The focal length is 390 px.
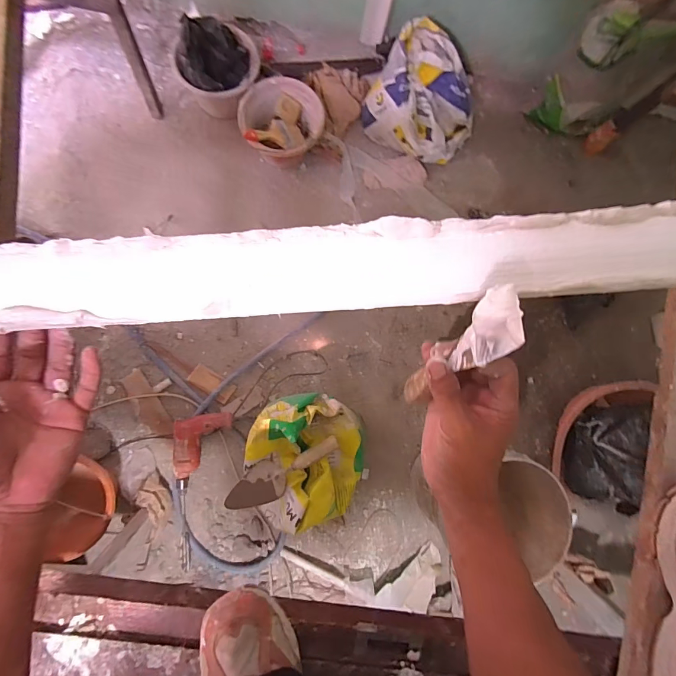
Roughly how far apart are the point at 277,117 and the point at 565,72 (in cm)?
97.6

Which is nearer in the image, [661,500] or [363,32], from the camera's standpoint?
[661,500]

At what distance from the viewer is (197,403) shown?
122.0 cm

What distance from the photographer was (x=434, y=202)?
1.362 m

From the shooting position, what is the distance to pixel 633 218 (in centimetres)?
32.6

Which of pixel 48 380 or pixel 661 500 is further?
pixel 661 500

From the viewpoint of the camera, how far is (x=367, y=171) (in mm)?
1348

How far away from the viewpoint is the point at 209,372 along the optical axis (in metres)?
1.210

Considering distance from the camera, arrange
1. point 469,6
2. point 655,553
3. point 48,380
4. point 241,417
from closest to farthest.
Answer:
1. point 48,380
2. point 655,553
3. point 241,417
4. point 469,6

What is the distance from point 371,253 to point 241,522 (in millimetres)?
1116

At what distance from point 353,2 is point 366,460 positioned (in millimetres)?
1477

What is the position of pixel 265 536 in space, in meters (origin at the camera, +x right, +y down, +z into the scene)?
(-0.218, 0.594, 1.169)

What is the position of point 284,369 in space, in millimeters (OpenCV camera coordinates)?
(-172, 102, 1254)

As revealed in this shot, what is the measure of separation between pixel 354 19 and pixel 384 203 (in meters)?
0.600

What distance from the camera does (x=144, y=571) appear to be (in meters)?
1.144

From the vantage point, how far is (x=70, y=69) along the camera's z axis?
50.61 inches

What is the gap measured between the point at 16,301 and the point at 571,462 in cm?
148.0

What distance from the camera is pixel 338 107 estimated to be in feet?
4.422

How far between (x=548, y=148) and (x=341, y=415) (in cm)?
129.9

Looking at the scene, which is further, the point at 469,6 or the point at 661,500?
the point at 469,6

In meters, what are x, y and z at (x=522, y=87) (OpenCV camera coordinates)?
(0.676, -0.916, 1.423)

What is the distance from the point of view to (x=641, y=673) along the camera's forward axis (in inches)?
19.42

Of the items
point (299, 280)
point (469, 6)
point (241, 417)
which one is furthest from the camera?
point (469, 6)
